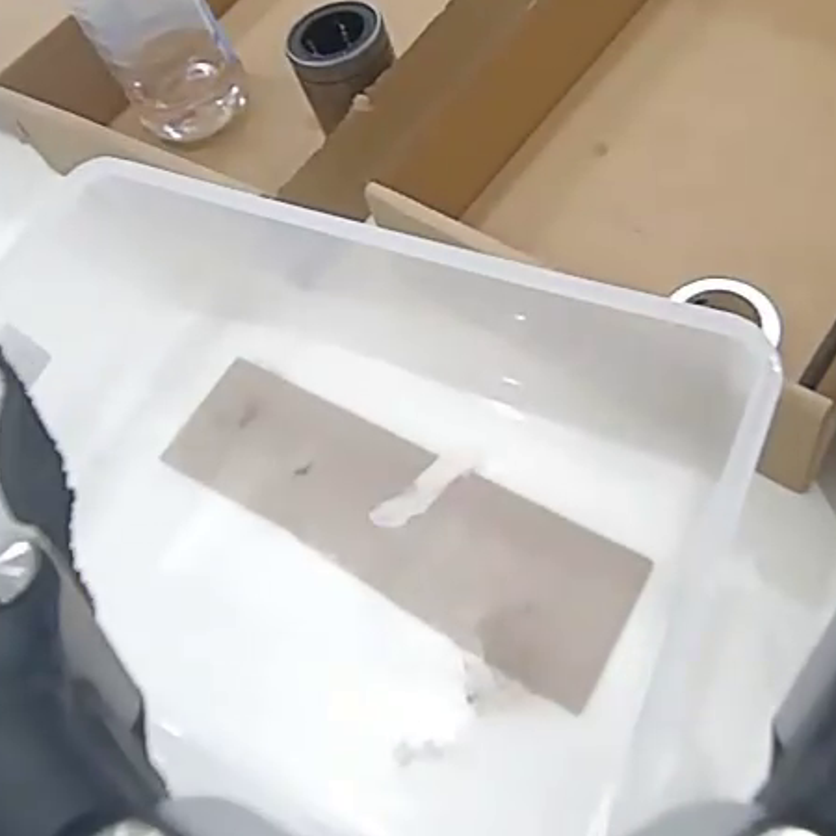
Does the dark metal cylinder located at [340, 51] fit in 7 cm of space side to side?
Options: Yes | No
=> Yes
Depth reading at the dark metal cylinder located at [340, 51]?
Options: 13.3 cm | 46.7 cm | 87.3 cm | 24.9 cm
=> 46.7 cm
